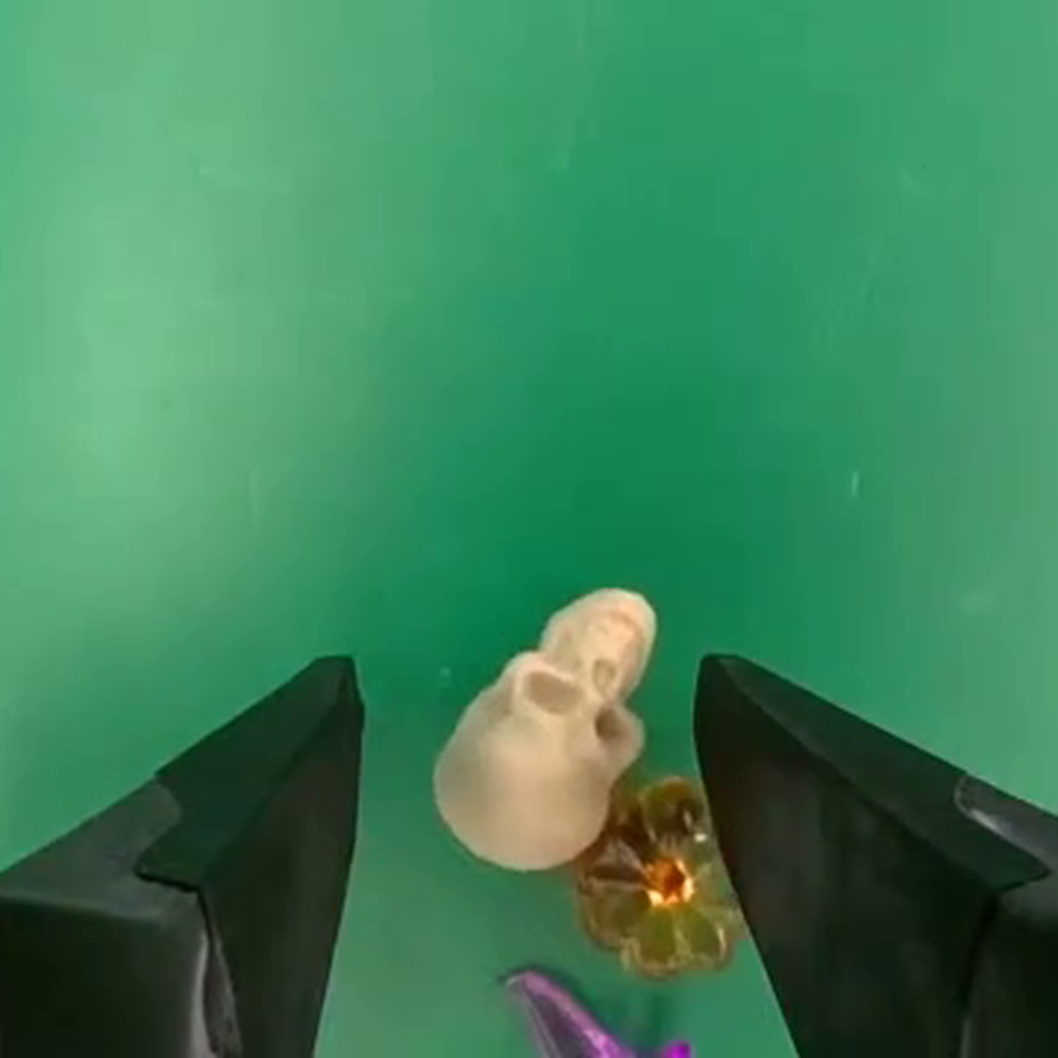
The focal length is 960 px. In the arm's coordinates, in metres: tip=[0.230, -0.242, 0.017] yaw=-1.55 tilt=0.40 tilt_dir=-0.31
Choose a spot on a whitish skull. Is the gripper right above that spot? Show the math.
Whitish skull: pixel (539, 756)
Going straight down, the gripper lands at: (529, 702)
Gap right in the image ≈ 0.000 m
Gap up in the image ≈ -0.006 m
Image right, in the arm's axes = (cos(yaw), sin(yaw)) = (cos(-1.55), sin(-1.55)) = (0.021, -1.000)
Image up, in the arm's axes = (-sin(yaw), cos(yaw)) = (1.000, 0.021)
Move = gap right × image right + gap up × image up = 0.000 × (0.021, -1.000) + (-0.006) × (1.000, 0.021) = (-0.006, 0.000) m
Goal = tip + move = (0.230, -0.242) + (-0.006, 0.000) = (0.224, -0.242) m
Length of the move = √((-0.006)² + 0.000²) = 0.006 m
Lined up (within 0.02 m)? 0.006 < 0.02, so yes
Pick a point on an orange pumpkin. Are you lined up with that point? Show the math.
Orange pumpkin: pixel (659, 889)
Going straight down, the gripper lands at: (529, 702)
Gap right in the image ≈ 0.018 m
Gap up in the image ≈ -0.023 m
Image right, in the arm's axes = (cos(yaw), sin(yaw)) = (cos(-1.55), sin(-1.55)) = (0.021, -1.000)
Image up, in the arm's axes = (-sin(yaw), cos(yaw)) = (1.000, 0.021)
Move = gap right × image right + gap up × image up = 0.018 × (0.021, -1.000) + (-0.023) × (1.000, 0.021) = (-0.023, -0.018) m
Goal = tip + move = (0.230, -0.242) + (-0.023, -0.018) = (0.207, -0.260) m
Length of the move = √((-0.023)² + (-0.018)²) = 0.029 m
Lined up (within 0.02 m)? 0.029 ≥ 0.02, so no
